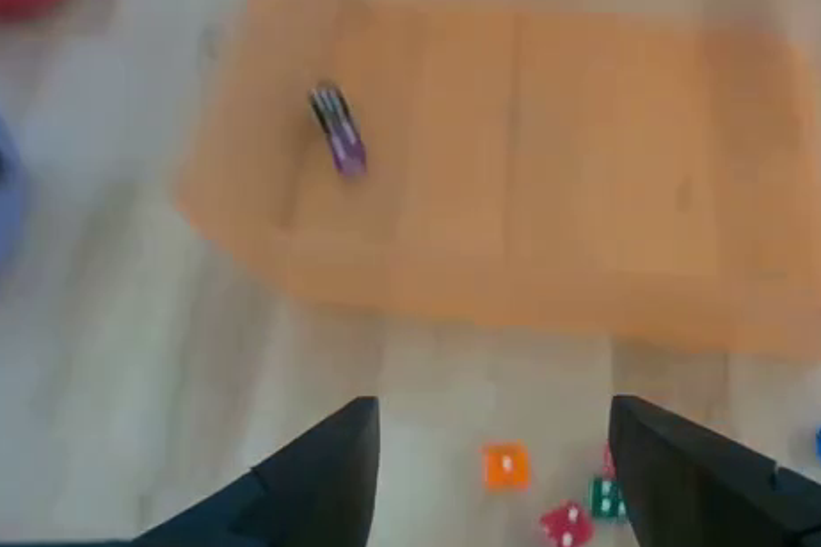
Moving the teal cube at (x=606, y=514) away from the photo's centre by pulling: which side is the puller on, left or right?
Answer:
right
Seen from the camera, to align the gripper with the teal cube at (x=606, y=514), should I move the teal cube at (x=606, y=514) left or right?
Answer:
left
